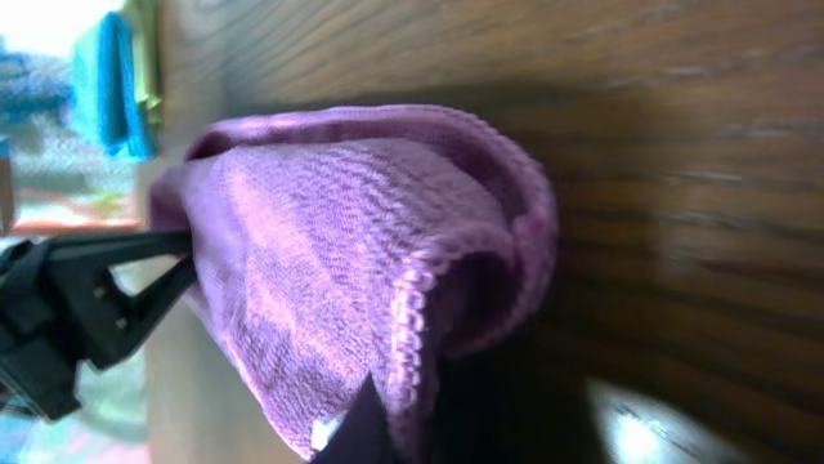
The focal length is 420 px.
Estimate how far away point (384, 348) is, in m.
0.07
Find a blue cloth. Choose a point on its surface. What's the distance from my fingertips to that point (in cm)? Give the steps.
Where the fingertips would meet: pixel (407, 383), depth ≈ 9.5 cm
Blue cloth: pixel (110, 115), depth ≈ 43.5 cm
Ahead = object depth − fingertip depth = 43.5 − 9.5 = 34.0 cm
Right of the fingertips ≈ -31.4 cm
Down from the fingertips ≈ -15.6 cm
Distance = √(ahead² + right² + down²) = √(34.0² + (-31.4)² + (-15.6)²) = 48.8 cm
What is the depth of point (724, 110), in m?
0.05
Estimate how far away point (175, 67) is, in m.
0.37
